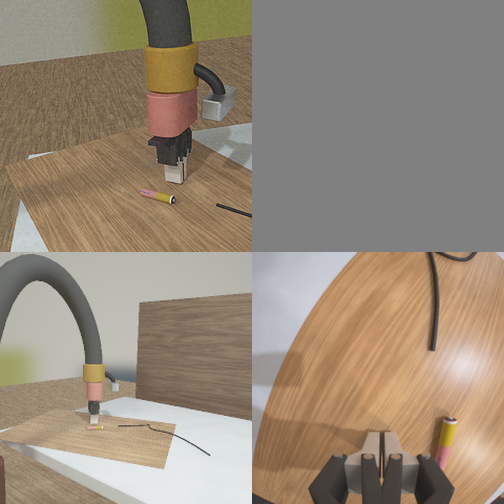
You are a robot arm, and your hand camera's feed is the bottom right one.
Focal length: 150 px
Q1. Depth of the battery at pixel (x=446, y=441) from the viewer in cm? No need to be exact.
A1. 10 centimeters.

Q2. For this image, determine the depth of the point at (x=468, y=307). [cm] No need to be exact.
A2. 10 centimeters.

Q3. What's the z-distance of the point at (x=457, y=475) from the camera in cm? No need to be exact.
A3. 11 centimeters.

